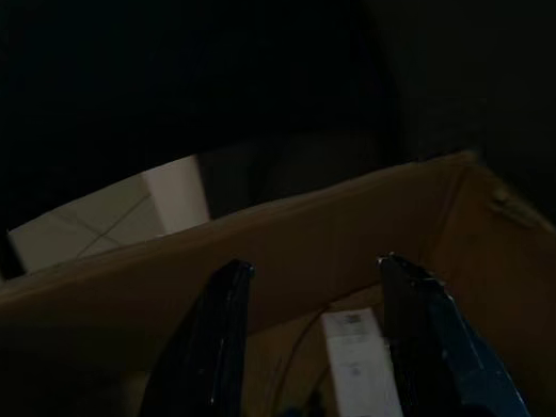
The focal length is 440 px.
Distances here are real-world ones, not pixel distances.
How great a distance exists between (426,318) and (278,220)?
262 millimetres

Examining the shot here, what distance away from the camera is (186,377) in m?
0.070

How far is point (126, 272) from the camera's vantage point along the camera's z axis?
313 millimetres

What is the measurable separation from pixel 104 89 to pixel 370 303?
0.330 m

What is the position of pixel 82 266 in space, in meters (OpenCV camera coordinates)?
(-0.138, 0.041, 0.312)

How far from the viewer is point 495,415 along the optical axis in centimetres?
6.3

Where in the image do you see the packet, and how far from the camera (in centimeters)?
(359,383), 37.8 centimeters

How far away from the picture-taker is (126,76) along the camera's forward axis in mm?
374

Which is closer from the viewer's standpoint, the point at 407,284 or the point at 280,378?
the point at 407,284

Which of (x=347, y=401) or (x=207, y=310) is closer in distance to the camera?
(x=207, y=310)

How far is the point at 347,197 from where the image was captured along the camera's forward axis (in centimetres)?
35.3

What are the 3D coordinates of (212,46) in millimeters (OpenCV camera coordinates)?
(-57, -143, 390)

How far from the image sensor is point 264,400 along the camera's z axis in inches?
16.11

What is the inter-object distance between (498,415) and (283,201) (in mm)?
297

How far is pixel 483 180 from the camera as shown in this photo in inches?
14.74

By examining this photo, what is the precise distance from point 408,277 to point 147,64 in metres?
0.345

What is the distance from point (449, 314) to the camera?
7.9 cm
